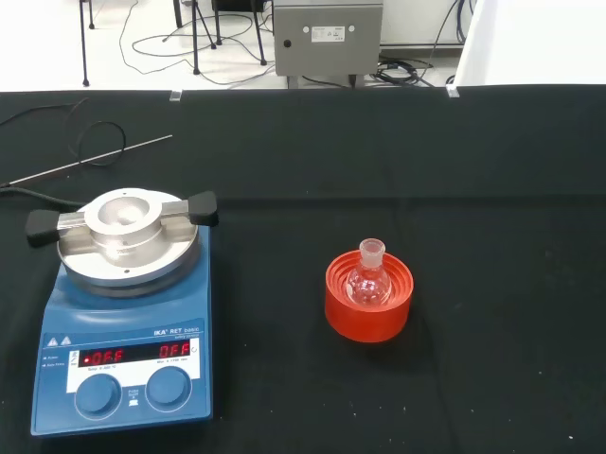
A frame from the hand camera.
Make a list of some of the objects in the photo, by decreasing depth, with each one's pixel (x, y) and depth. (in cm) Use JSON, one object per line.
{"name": "gray metal box", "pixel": [312, 37], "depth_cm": 230.1}
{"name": "red plastic holder", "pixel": [352, 321], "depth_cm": 60.6}
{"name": "silver metal heating block", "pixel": [131, 242], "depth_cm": 58.2}
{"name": "blue hotplate stirrer", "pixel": [125, 341], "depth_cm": 55.9}

